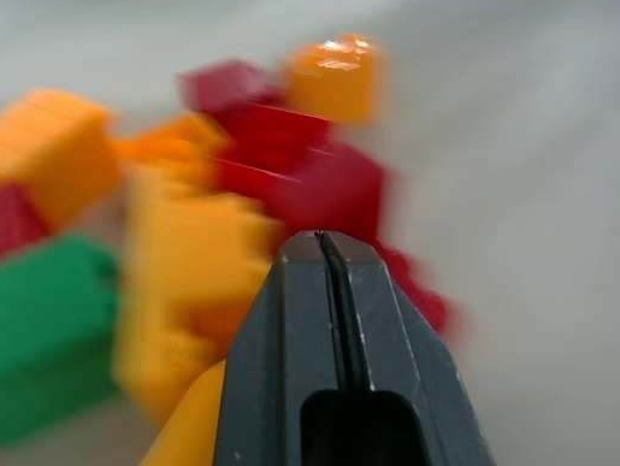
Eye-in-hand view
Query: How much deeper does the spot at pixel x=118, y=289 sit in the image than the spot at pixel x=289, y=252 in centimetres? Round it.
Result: 3
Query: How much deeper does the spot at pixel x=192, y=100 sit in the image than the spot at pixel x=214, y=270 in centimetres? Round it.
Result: 7
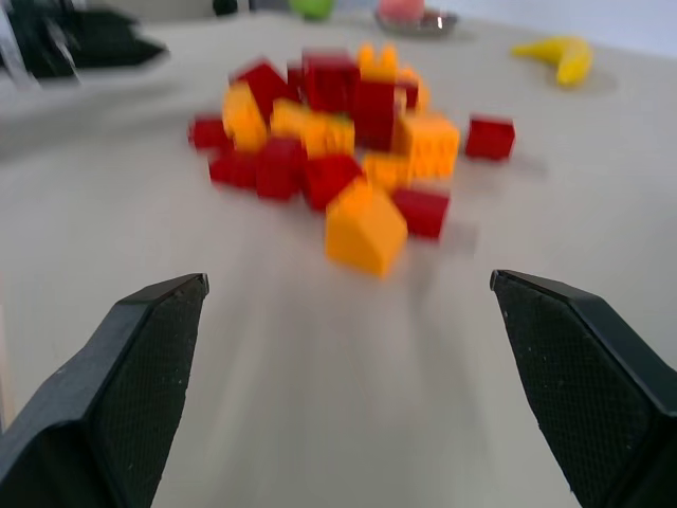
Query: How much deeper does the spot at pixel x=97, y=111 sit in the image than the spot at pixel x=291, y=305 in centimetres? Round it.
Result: 15
